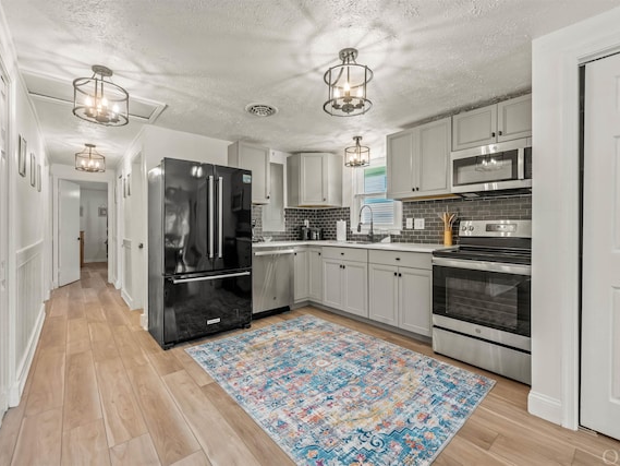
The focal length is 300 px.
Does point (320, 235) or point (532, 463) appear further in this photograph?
point (320, 235)

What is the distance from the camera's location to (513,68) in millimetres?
2252

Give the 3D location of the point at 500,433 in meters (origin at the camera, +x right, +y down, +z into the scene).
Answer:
(1.08, 1.14, 1.71)

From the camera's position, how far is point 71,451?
5.30ft

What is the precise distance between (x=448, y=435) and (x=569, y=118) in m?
1.95

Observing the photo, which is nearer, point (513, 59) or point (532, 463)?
point (532, 463)

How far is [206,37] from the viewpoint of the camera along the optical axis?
1927mm

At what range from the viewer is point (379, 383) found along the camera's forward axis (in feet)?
7.35

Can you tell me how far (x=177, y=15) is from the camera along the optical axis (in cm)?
173

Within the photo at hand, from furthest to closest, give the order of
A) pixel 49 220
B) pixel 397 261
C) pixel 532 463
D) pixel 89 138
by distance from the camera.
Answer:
pixel 49 220, pixel 89 138, pixel 397 261, pixel 532 463

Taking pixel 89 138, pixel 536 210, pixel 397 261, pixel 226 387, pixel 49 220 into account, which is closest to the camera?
pixel 536 210

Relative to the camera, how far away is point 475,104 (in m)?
2.92

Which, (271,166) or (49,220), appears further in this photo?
(49,220)

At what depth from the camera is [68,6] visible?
1.64 meters

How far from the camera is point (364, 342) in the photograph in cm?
304

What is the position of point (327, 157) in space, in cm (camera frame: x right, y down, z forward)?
(27, -113, 457)

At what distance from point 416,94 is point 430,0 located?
1154 millimetres

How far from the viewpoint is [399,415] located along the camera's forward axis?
1871mm

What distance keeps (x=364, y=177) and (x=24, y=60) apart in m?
3.74

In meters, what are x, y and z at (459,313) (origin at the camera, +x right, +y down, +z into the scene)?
(1.26, 0.68, 2.55)

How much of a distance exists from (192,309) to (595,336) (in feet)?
10.3

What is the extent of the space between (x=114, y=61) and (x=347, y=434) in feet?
9.47

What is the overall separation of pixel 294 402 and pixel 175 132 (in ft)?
10.7
